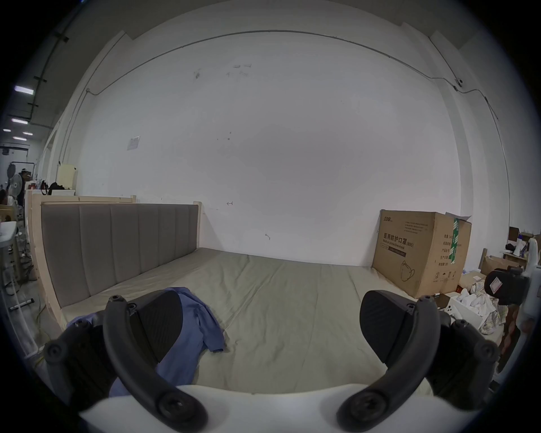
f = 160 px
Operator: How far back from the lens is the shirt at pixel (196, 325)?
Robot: 38.4 cm
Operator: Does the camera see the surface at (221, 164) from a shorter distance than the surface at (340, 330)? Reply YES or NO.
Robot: NO
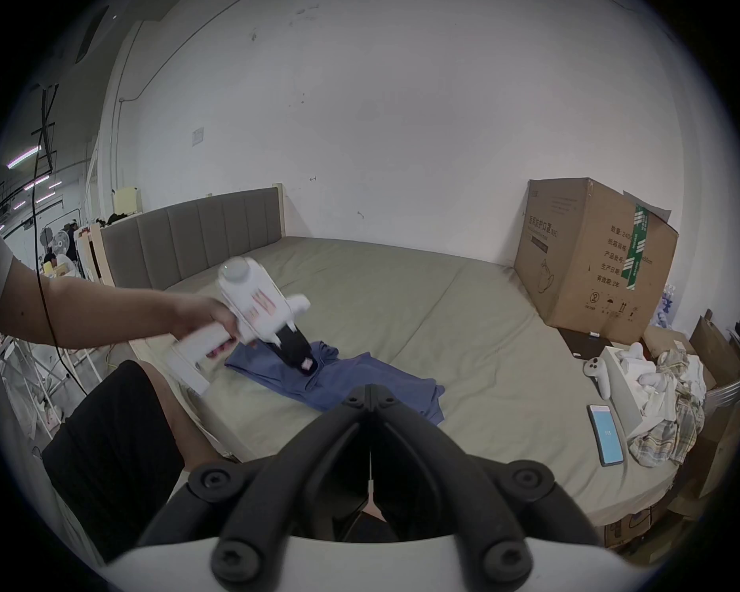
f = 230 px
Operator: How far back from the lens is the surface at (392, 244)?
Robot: 132.7 cm
